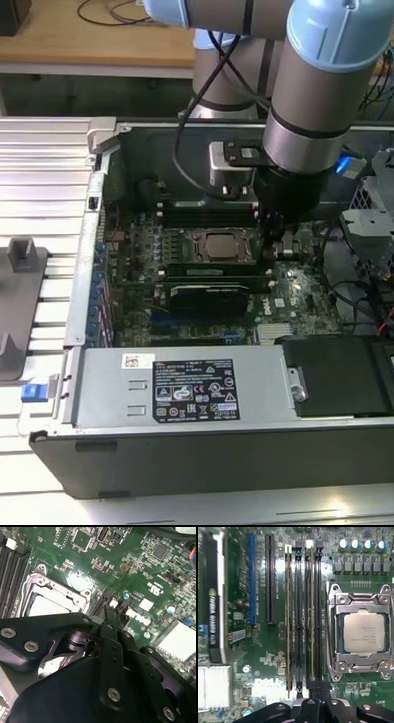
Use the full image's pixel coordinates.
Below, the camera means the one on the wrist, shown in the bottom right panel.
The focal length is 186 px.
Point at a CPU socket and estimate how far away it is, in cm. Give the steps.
Pixel: (361, 630)
Endpoints: (362, 593), (362, 672)
Apparent size = 672 − 593 = 79 px
Physical size ≈ 8.3 cm
Depth = focal length × physical size ÷ apparent size = 186 × 8.3 ÷ 79 = 19.5 cm
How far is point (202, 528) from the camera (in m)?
0.187
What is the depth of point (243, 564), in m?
0.157
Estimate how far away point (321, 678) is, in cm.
19.4
